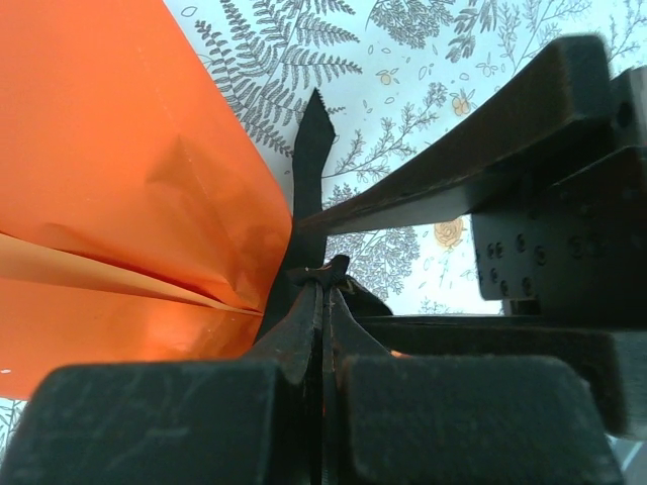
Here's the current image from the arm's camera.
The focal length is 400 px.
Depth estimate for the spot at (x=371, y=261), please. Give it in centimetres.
about 27.0 cm

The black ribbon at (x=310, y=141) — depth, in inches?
about 9.7 in

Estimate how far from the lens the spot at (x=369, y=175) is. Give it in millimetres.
about 267 mm

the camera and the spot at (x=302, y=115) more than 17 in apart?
no

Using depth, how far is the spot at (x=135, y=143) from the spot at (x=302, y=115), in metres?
about 0.117 m

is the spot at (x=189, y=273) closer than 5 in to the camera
no

